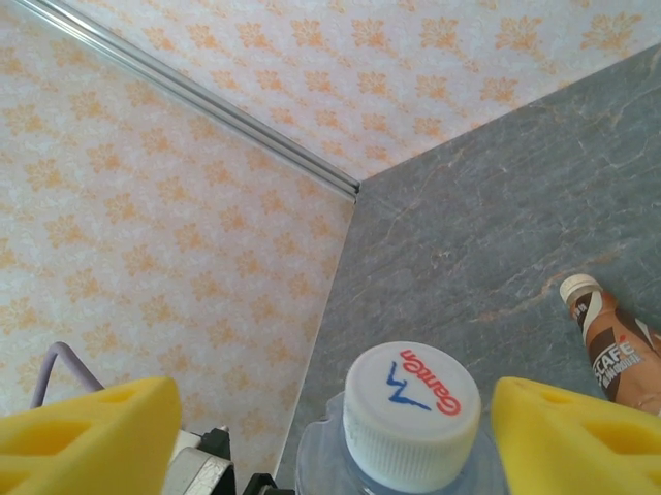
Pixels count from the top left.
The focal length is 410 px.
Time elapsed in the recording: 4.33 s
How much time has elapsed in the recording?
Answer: 4.33 s
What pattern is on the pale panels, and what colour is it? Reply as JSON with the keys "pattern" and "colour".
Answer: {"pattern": "floral", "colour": "orange"}
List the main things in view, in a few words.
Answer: Two bottles, yellow gripper fingers, grey surface, patterned panels
How far away does the brown bottle at (610, 345) sit from the point where this was shot?
Answer: 299 mm or so.
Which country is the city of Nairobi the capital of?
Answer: Nairobi is the capital of Kenya.
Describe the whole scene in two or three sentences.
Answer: A clear bottle with a white cap sits between two yellow gripper fingers, and a brown bottle lies to the right on a grey, marble-like surface. Pale panels with an orange floral pattern surround the surface, with a metal strip running along where they meet.
What's the 3D distance the surface at (143, 415) to the surface at (624, 450)?
Answer: About 89 mm apart.
Length of the straight line joining the surface at (37, 43) and the brown bottle at (610, 345)?
Answer: Best guess: 891 mm.
